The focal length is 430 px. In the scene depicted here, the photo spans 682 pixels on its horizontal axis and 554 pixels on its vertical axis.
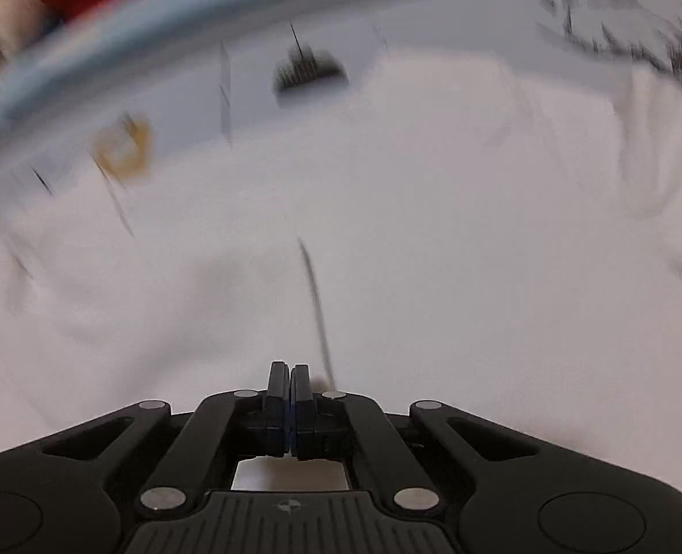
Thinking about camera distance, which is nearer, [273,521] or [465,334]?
[273,521]

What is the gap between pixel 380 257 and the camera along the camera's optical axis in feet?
0.710

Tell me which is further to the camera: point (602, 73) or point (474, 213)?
point (602, 73)

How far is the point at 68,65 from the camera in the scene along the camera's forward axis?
418 mm

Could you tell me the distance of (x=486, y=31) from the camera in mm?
294

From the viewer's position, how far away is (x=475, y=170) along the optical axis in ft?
0.756

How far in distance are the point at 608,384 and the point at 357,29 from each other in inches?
12.81

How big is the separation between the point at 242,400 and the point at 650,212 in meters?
0.229

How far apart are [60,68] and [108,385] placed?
45.4 centimetres

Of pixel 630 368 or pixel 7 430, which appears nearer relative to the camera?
pixel 630 368

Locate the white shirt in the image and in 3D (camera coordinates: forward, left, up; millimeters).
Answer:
(409, 262), at (211, -34, 7)

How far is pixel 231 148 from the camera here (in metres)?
0.282

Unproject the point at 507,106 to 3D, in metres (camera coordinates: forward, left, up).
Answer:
(0.250, -0.111, 0.109)

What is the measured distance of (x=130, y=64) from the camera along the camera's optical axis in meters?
0.401

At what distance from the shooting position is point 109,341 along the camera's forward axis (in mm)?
225

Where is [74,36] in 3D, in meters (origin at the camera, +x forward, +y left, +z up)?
(0.467, 0.379, 0.357)

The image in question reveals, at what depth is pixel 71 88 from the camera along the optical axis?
1.364 feet

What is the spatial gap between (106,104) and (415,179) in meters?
0.329
